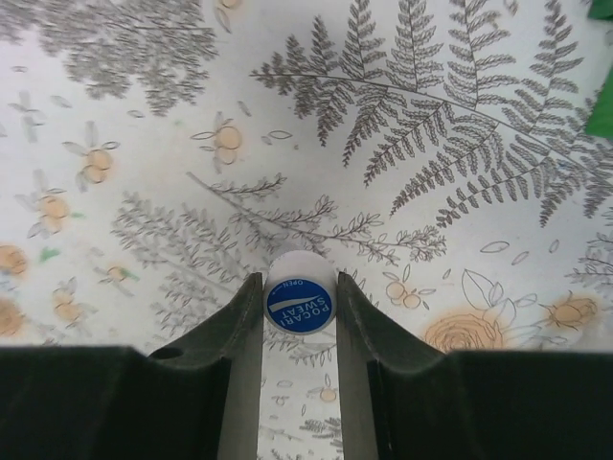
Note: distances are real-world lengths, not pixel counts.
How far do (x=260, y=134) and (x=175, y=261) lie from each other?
0.076 meters

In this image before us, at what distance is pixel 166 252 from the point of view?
0.185m

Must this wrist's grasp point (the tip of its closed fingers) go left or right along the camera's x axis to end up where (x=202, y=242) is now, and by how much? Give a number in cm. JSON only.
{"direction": "left", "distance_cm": 4.9}

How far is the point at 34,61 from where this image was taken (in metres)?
0.154

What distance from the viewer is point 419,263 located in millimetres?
178

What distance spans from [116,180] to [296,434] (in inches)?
6.95

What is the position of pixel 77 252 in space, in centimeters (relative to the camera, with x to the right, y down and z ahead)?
(-11.6, 0.9, 18.8)

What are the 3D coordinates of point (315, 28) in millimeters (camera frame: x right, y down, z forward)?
(3, -78, 142)

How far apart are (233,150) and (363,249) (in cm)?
7.4

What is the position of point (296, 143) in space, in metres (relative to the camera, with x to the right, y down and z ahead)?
(-0.004, -0.039, 0.160)

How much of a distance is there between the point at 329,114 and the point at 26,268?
0.572 ft

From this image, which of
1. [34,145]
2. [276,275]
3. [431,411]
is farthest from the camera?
[34,145]

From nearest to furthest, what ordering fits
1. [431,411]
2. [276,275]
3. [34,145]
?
[431,411] < [276,275] < [34,145]

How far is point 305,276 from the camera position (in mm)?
135

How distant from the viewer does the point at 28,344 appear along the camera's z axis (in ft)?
0.703

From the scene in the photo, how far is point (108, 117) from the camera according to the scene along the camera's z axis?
16.1 centimetres

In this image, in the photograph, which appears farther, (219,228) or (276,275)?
(219,228)

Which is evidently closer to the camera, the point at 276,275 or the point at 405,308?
the point at 276,275

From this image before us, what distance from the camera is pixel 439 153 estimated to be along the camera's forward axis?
157 mm

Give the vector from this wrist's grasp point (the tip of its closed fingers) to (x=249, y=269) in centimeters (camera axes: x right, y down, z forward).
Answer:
(-2.7, -0.2, 3.6)

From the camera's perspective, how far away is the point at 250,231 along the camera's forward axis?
177 mm

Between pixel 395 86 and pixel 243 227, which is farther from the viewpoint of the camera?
pixel 243 227

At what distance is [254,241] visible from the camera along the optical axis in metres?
0.179

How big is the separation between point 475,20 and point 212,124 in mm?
110

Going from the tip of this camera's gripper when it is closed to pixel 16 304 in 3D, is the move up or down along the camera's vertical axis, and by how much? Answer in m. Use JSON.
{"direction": "down", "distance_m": 0.019}

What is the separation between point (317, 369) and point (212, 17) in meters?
0.175

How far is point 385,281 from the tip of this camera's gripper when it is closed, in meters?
0.052
